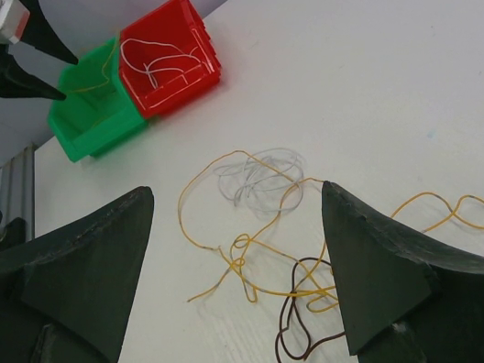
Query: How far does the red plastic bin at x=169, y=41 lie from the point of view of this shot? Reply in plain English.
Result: 59.2 cm, roughly.
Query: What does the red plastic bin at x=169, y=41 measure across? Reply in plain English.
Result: 12.6 cm, roughly.
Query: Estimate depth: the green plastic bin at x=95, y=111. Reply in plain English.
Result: About 59.5 cm from the camera.
